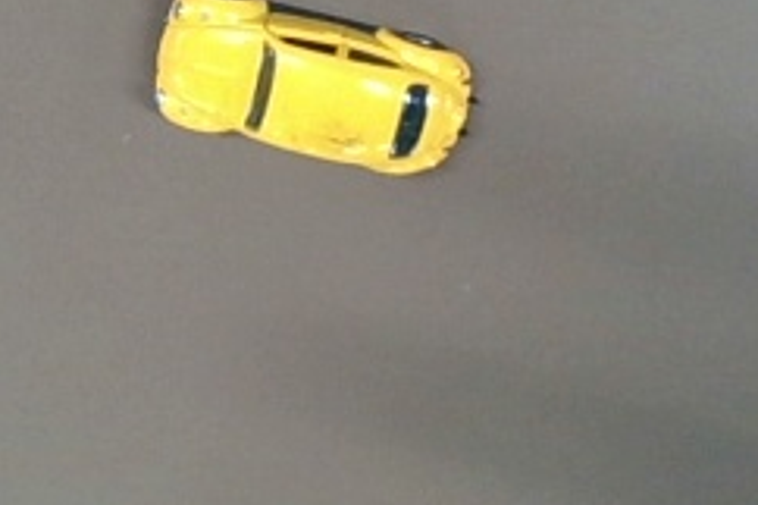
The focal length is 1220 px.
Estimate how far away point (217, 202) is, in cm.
44.0
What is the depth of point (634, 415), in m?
0.449
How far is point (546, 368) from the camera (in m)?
0.447
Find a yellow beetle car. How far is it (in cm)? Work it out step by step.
Location: (295, 79)
Edge pixels: (162, 48), (465, 116)
Size in the image = √((465 - 162)² + (116 - 48)²) = 311 px
Physical size ≈ 10.4 cm
Distance from the camera = focal length · physical size / size in the image = 1220 · 10.4 / 311 = 40.8 cm
